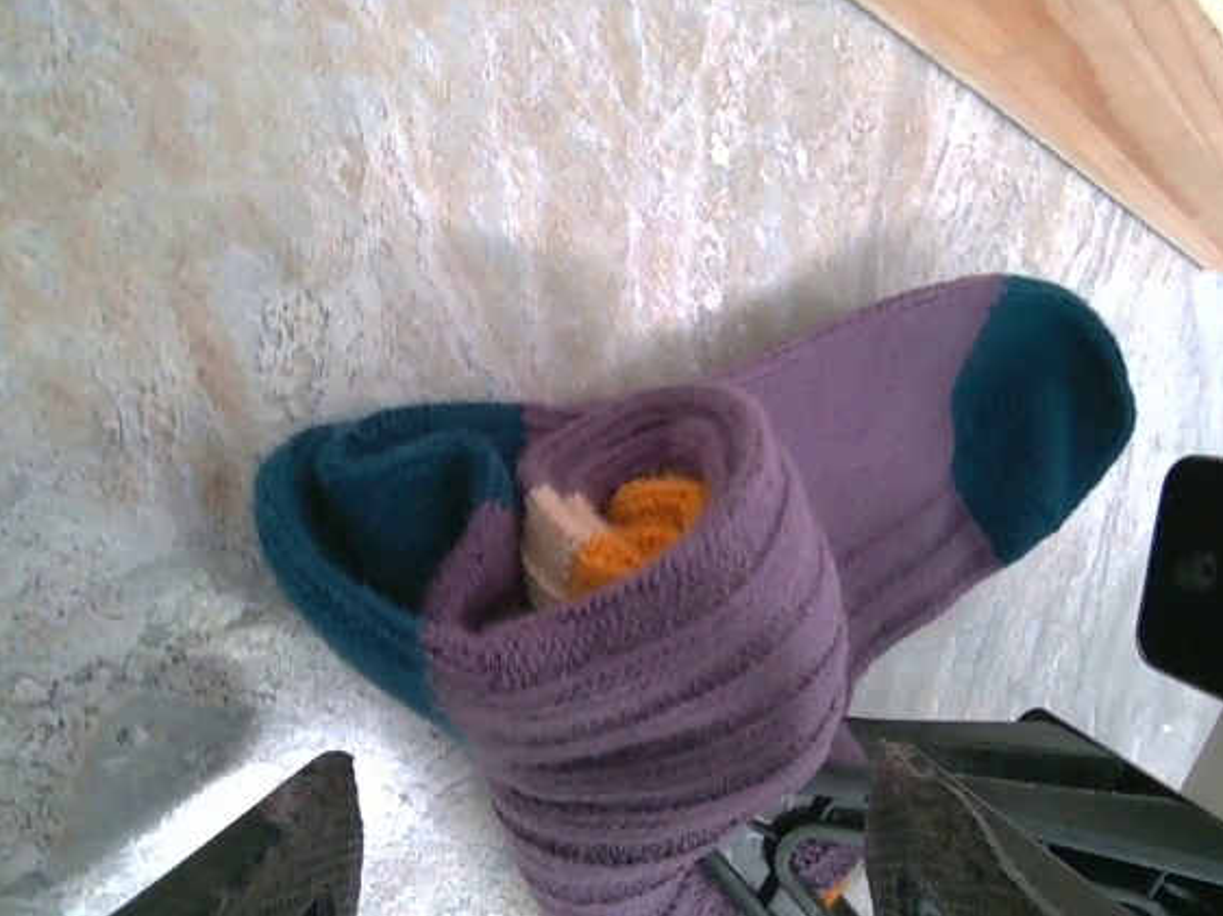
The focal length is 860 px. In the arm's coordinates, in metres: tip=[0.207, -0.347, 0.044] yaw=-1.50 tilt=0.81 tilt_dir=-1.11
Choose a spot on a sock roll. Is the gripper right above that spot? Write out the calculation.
Sock roll: pixel (651, 629)
Where the gripper would land: (597, 785)
Gap right in the image ≈ 0.001 m
Gap up in the image ≈ 0.020 m
Image right, in the arm's axes = (cos(yaw), sin(yaw)) = (cos(-1.50), sin(-1.50)) = (0.071, -0.997)
Image up, in the arm's axes = (-sin(yaw), cos(yaw)) = (0.997, 0.071)
Move = gap right · image right + gap up · image up = 0.001 · (0.071, -0.997) + 0.020 · (0.997, 0.071) = (0.020, 0.000) m
Target = tip + move = (0.207, -0.347) + (0.020, 0.000) = (0.227, -0.347) m
Distance to move = √(0.020² + 0.000²) = 0.02000 m
Lined up (within 0.02 m)? 0.02000 ≥ 0.02, so no
